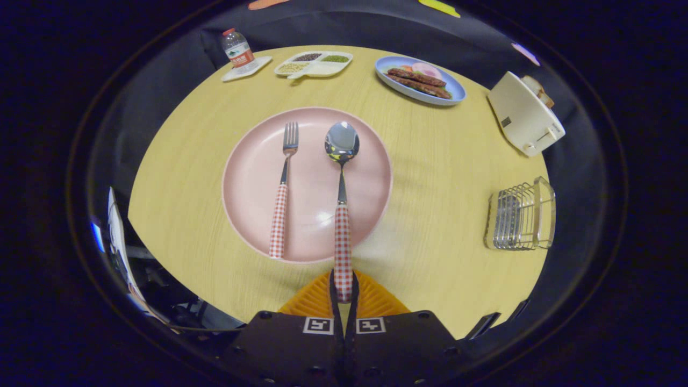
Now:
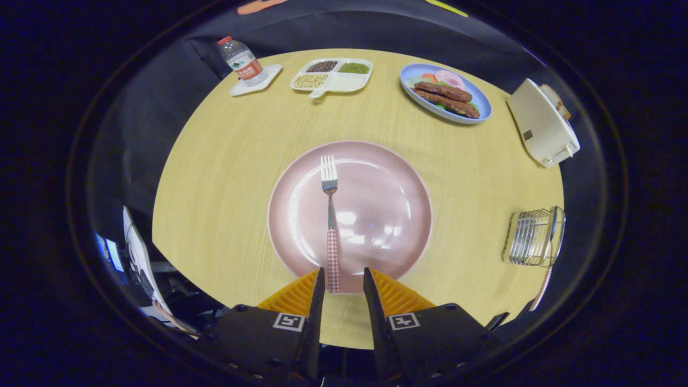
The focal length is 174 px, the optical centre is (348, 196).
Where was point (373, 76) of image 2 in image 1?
[351, 65]
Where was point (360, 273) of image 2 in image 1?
[312, 242]
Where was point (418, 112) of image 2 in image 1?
[389, 94]
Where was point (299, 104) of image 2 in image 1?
[278, 86]
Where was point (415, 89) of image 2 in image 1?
[387, 74]
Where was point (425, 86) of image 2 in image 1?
[397, 71]
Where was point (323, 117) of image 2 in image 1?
[297, 96]
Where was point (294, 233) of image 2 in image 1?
[248, 194]
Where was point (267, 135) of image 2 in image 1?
[244, 111]
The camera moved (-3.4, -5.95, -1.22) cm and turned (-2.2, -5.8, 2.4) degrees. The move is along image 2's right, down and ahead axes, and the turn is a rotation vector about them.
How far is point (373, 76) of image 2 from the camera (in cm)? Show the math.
Match in image 1: (351, 65)
Lens distortion: too large to triangulate
Depth ≈ 28.5 cm
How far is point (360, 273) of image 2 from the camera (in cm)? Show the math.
Match in image 1: (312, 242)
Lens distortion: too large to triangulate
Depth ≈ 20.1 cm
